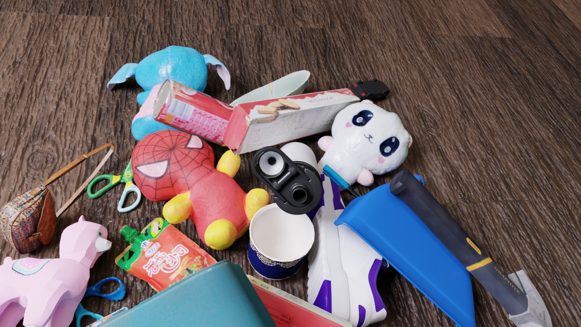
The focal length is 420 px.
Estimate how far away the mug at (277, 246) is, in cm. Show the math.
Edges: (275, 203), (275, 280)
Physical size across the view ≈ 10.8 cm
Size in the image = 280 - 203 = 77 px
Distance = focal length * physical size / size in the image = 420 * 10.8 / 77 = 58.9 cm
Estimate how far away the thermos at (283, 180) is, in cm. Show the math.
Edges: (267, 146), (312, 210)
Physical size across the view ≈ 11.1 cm
Size in the image = sqrt((312 - 267)^2 + (210 - 146)^2) = 78 px
Distance = focal length * physical size / size in the image = 420 * 11.1 / 78 = 59.8 cm
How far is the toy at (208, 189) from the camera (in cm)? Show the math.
Edges: (134, 146), (252, 218)
Physical size across the view ≈ 20.3 cm
Size in the image = sqrt((252 - 134)^2 + (218 - 146)^2) = 138 px
Distance = focal length * physical size / size in the image = 420 * 20.3 / 138 = 61.8 cm
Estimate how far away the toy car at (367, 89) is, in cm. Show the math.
Edges: (352, 92), (388, 87)
Physical size across the view ≈ 7.4 cm
Size in the image = sqrt((388 - 352)^2 + (92 - 87)^2) = 36 px
Distance = focal length * physical size / size in the image = 420 * 7.4 / 36 = 86.3 cm
